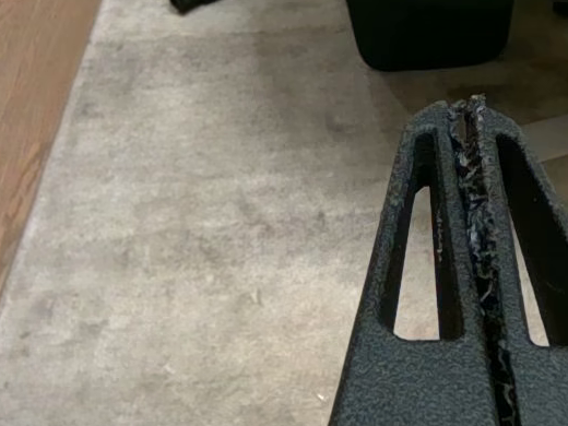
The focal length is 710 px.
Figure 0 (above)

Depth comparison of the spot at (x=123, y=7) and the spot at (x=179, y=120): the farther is the spot at (x=123, y=7).
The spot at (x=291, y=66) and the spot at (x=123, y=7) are 35.8 cm apart.
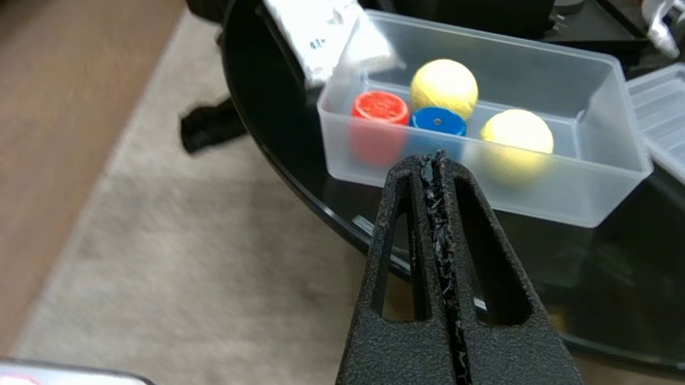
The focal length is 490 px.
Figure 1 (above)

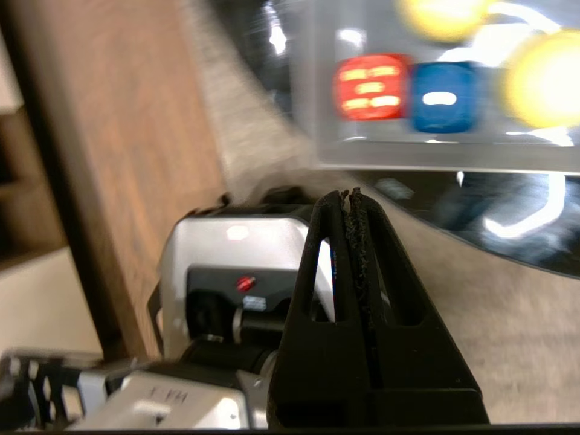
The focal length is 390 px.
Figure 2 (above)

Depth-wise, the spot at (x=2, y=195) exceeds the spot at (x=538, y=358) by 24.6 cm.
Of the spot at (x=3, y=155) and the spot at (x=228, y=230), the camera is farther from the spot at (x=3, y=155).
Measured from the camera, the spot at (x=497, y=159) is 29.1 cm away.
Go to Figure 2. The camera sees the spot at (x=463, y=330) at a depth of 80.3 cm.
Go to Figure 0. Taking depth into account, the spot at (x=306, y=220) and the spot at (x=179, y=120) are 27.9 cm apart.
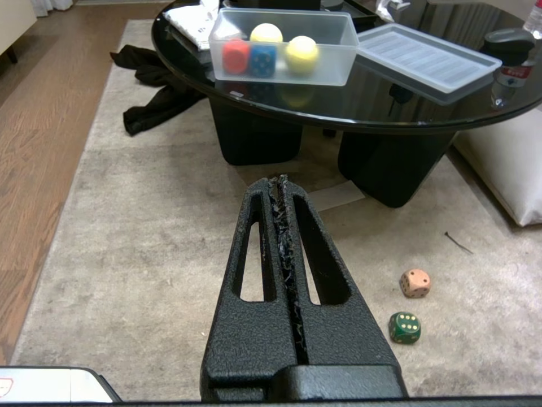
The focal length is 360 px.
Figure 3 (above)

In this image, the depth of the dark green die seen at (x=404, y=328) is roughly 74.1 cm.
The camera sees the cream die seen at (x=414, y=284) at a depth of 82.6 cm.
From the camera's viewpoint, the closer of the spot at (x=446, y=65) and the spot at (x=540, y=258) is the spot at (x=446, y=65).
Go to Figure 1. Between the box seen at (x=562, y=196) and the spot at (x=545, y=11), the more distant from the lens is the spot at (x=545, y=11).
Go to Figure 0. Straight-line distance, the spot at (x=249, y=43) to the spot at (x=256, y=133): 22.3 cm.
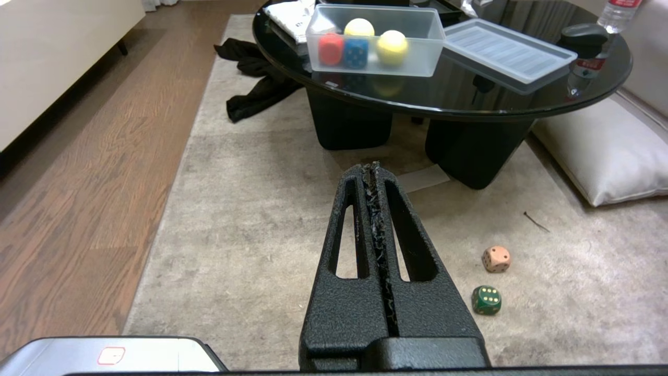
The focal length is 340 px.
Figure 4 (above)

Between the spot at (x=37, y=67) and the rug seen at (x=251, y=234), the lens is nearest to the rug seen at (x=251, y=234).
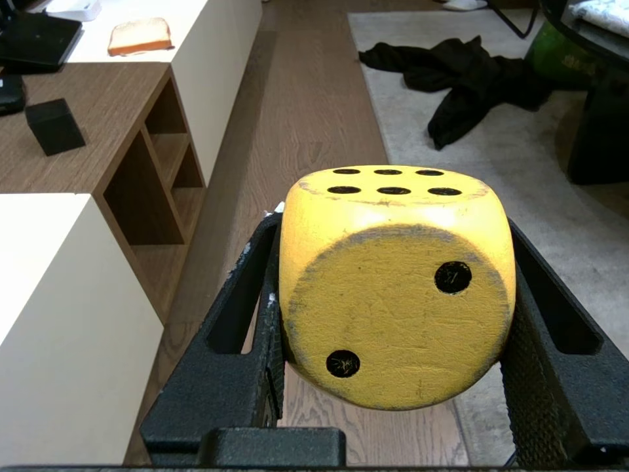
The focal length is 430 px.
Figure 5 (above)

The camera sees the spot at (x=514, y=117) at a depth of 133.8 cm.
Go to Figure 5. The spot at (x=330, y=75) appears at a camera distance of 159.3 cm.
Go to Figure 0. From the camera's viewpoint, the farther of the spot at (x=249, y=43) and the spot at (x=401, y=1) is the spot at (x=249, y=43).
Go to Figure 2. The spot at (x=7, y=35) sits 107.6 cm from the camera.
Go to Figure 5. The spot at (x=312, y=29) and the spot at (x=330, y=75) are 46.9 cm apart.
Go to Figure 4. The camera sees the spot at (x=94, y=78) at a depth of 150.2 cm.
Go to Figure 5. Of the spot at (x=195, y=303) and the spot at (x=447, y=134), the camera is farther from the spot at (x=447, y=134).
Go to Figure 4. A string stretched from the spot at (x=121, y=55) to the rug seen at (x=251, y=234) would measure 137.5 cm.
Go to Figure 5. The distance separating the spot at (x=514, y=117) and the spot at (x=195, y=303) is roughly 111.8 cm.
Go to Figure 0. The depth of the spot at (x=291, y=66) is 115.0 cm.
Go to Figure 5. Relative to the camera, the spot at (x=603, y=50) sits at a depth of 74.6 cm.
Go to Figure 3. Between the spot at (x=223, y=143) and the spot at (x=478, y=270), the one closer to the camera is the spot at (x=478, y=270).
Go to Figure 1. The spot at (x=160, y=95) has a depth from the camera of 117.0 cm.
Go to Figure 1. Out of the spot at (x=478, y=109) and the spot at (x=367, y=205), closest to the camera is the spot at (x=367, y=205).
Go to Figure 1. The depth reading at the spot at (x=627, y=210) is 42.7 cm.
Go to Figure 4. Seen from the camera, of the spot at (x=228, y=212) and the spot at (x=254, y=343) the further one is the spot at (x=228, y=212).
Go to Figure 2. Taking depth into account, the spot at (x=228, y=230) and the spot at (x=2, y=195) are 67.1 cm apart.
